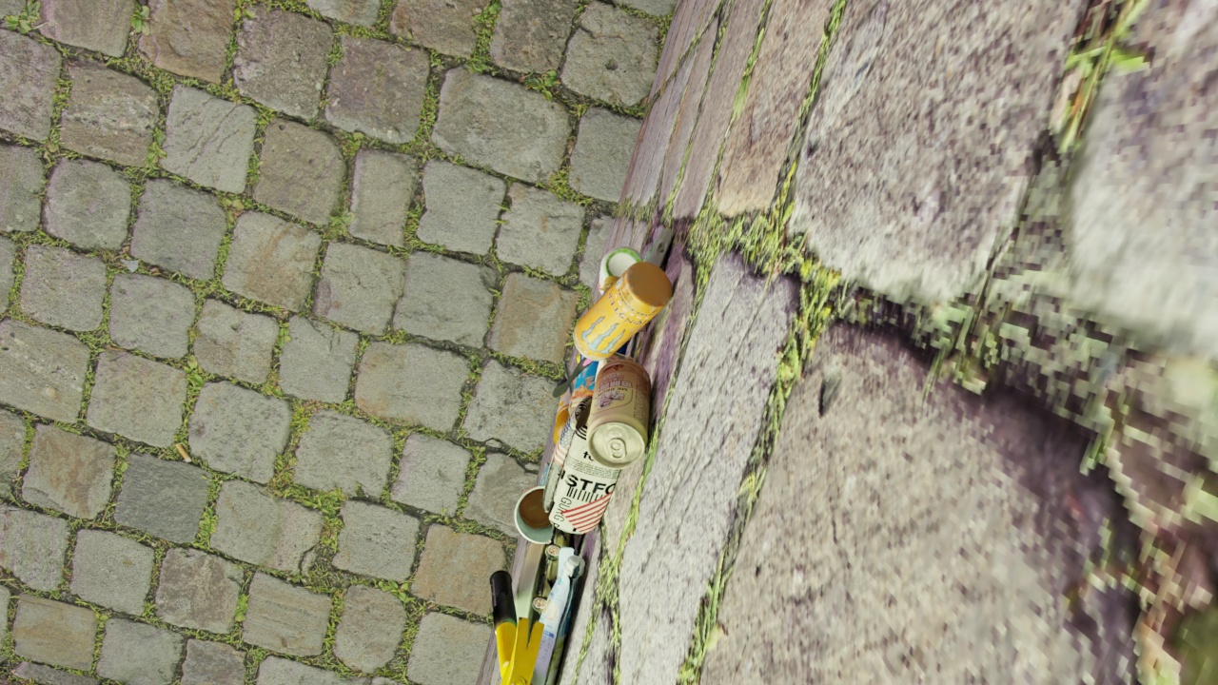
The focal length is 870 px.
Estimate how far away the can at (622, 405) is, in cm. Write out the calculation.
Edge pixels: (630, 358), (612, 468)
True size ≈ 11.0 cm
Apparent size = √((630 − 612)² + (468 − 358)²) = 111 px
Distance from the camera = focal length × true size ÷ apparent size = 870 × 11.0 ÷ 111 = 86.2 cm
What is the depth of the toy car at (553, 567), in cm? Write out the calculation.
Edge pixels: (563, 532), (531, 608)
True size ≈ 10.9 cm
Apparent size = √((563 − 531)² + (608 − 532)²) = 82 px
Distance from the camera = focal length × true size ÷ apparent size = 870 × 10.9 ÷ 82 = 115.6 cm
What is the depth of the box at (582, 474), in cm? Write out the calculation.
Edge pixels: (590, 399), (552, 524)
True size ≈ 15.0 cm
Apparent size = √((590 − 552)² + (524 − 399)²) = 131 px
Distance from the camera = focal length × true size ÷ apparent size = 870 × 15.0 ÷ 131 = 99.6 cm
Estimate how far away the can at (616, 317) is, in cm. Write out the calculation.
Edge pixels: (580, 353), (663, 270)
True size ≈ 13.4 cm
Apparent size = √((663 − 580)² + (353 − 270)²) = 117 px
Distance from the camera = focal length × true size ÷ apparent size = 870 × 13.4 ÷ 117 = 99.6 cm
